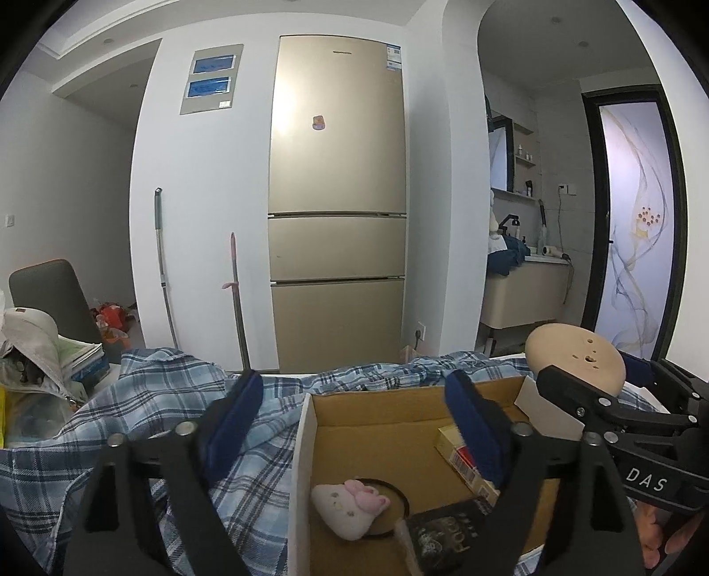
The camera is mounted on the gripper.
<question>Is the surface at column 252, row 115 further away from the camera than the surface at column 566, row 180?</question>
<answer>nope</answer>
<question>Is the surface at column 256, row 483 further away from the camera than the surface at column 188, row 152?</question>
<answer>nope</answer>
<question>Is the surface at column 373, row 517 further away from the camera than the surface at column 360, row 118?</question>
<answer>nope</answer>
